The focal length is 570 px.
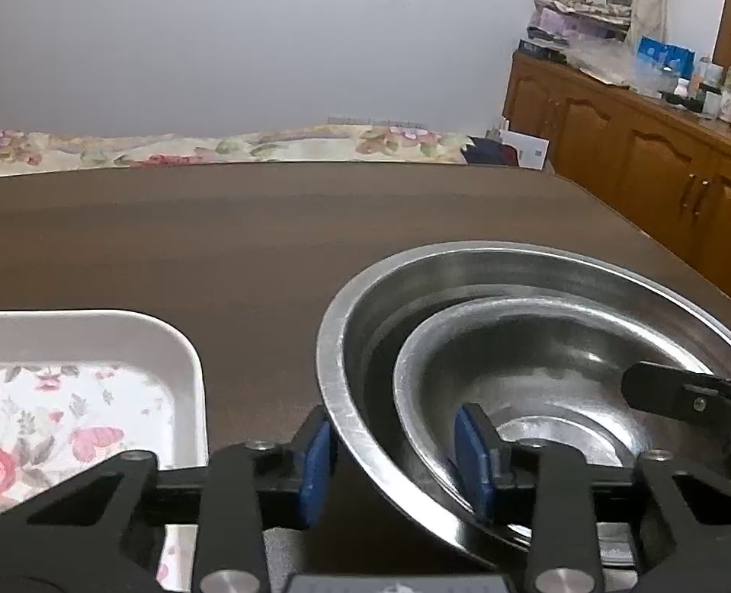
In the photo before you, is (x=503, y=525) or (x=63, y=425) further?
(x=63, y=425)

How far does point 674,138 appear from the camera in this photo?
1.388 meters

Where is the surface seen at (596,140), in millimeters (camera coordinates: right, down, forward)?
(765, -523, 1734)

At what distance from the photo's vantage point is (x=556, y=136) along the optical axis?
1964 millimetres

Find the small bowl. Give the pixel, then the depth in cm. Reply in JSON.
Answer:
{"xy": [550, 361], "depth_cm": 21.7}

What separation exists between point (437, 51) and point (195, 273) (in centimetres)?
209.4

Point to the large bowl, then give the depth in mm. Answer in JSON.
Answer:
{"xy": [550, 265], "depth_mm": 223}

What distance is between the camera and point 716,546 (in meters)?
0.059

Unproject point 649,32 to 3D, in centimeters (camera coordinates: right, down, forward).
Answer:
(106.2, -100.9, 179.1)

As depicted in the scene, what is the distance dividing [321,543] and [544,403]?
101 millimetres

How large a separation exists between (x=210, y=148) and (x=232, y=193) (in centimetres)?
98.7

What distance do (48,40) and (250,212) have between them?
6.300ft

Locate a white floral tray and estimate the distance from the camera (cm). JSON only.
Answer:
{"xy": [17, 339], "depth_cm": 20.4}

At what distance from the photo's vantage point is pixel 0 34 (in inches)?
63.89

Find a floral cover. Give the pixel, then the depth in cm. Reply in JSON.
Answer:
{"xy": [184, 143], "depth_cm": 134.0}

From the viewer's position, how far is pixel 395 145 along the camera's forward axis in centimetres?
142.5

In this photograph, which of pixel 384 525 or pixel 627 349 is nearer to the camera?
pixel 384 525

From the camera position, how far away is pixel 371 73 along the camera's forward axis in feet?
6.955

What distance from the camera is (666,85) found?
5.184ft

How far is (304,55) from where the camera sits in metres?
2.018

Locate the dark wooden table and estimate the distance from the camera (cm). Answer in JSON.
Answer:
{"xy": [169, 246], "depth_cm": 33.8}

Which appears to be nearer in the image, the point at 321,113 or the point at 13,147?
the point at 13,147
